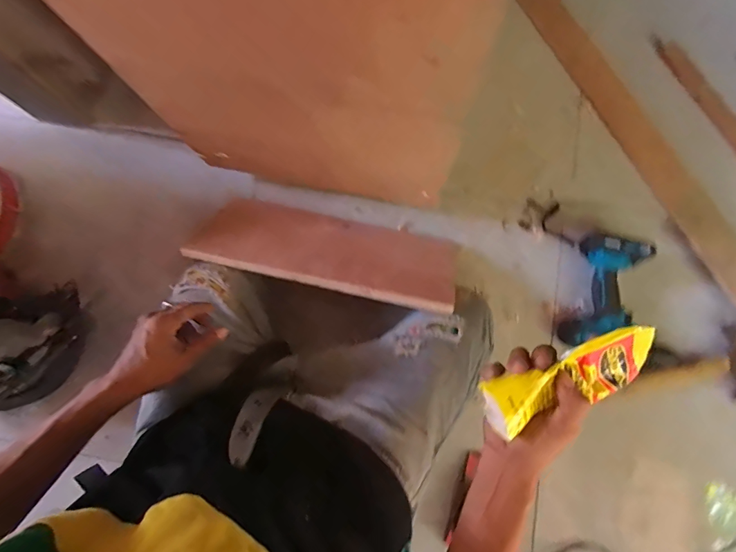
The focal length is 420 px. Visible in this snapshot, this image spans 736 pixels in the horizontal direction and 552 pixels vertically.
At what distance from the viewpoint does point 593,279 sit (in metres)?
0.72

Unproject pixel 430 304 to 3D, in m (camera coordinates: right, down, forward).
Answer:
(0.097, 0.044, 0.629)

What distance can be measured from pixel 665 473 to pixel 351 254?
617mm

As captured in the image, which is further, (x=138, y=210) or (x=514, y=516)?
(x=138, y=210)

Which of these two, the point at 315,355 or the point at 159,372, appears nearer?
the point at 159,372

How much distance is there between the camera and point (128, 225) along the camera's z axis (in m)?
1.05

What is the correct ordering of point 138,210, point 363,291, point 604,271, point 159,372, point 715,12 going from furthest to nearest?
point 138,210, point 715,12, point 604,271, point 363,291, point 159,372

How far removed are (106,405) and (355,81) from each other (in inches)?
17.54

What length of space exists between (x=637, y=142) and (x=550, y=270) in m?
0.30

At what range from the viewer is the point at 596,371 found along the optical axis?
366mm

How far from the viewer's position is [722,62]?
808 millimetres

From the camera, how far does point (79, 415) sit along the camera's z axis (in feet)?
1.41

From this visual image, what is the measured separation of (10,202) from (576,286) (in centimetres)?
104.1

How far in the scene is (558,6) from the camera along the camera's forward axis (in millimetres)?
885

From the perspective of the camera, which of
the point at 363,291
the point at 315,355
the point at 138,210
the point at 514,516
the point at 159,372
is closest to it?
the point at 514,516

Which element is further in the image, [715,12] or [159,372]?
[715,12]

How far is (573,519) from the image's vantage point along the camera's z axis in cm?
66.3

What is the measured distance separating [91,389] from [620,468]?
765 millimetres

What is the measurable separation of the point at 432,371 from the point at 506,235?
0.35 metres

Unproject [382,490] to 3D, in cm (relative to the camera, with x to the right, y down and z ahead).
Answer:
(1.8, 24.0, 46.5)

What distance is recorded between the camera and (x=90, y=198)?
99.9 cm

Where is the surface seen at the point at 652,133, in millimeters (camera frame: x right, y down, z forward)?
(529, -263, 748)

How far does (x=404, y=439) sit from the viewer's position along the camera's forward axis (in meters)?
0.49
